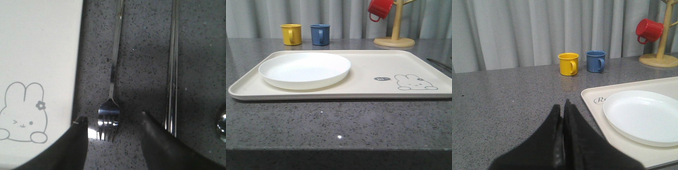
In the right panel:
[request] Please verify whether the lens is less than 300 mm from the tray @ (593, 97).
[reply] No.
[request] Determine whether pixel (570, 135) or pixel (558, 85) is closer to the camera. Answer in a sentence.
[reply] Out of pixel (570, 135) and pixel (558, 85), closest to the camera is pixel (570, 135).
[request] Quick check: how far is pixel (645, 20) from the tray @ (593, 97)? Answer in a sentence.
[reply] A straight line from pixel (645, 20) to the tray @ (593, 97) would be 394 mm long.
[request] Please tell me the depth of pixel (527, 109) as seen from the camera. Answer in a sentence.
[reply] Looking through the camera, pixel (527, 109) is about 444 mm away.
[request] What is the true 3D distance from pixel (570, 135) to pixel (527, 109)? Answer in a sentence.
[reply] Pixel (570, 135) and pixel (527, 109) are 375 mm apart.
[request] Say how far pixel (546, 29) is from pixel (558, 85). Answer in a sentence.
[reply] A string stretched from pixel (546, 29) to pixel (558, 85) would measure 274 mm.
[request] Between pixel (544, 83) and pixel (569, 109), how far is it? Answer in a sentence.
[reply] Pixel (569, 109) and pixel (544, 83) are 485 mm apart.
